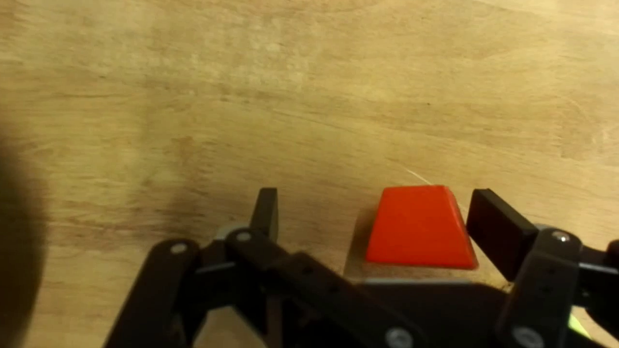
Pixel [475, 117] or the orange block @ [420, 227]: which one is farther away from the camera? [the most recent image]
pixel [475, 117]
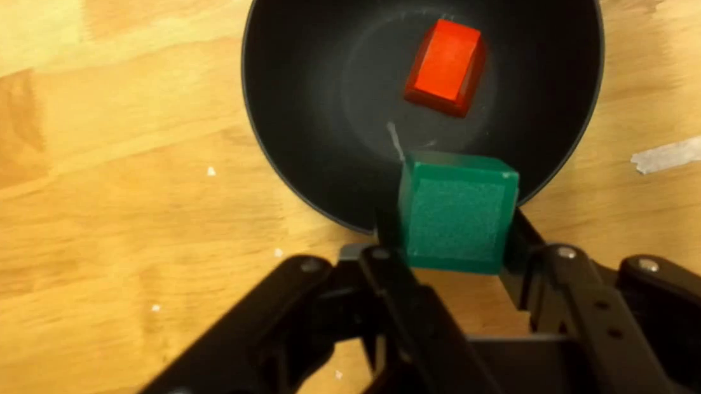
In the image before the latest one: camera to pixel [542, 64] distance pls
about 195 mm
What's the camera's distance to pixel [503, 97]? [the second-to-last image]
about 189 mm
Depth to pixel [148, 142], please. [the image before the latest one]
about 155 mm
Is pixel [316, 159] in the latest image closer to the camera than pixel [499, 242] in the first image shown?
no
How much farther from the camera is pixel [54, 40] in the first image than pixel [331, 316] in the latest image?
35 mm
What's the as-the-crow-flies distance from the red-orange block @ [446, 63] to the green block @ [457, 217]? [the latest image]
about 126 mm
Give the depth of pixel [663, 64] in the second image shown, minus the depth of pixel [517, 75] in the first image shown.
67 mm
